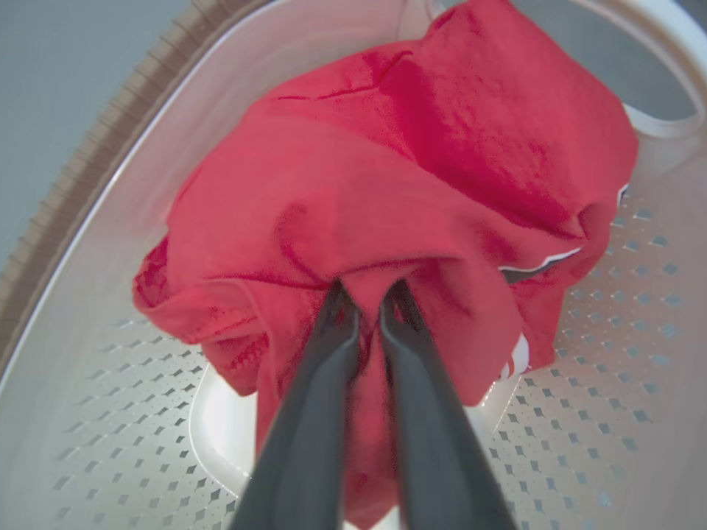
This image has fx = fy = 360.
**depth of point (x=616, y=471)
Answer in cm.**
13.6 centimetres

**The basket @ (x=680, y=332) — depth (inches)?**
5.1 inches

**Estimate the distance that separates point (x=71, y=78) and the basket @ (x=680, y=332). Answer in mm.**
442 millimetres

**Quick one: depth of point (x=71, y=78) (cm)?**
30.2 centimetres

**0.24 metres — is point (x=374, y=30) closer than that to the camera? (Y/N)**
Y

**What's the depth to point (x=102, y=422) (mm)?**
195 millimetres

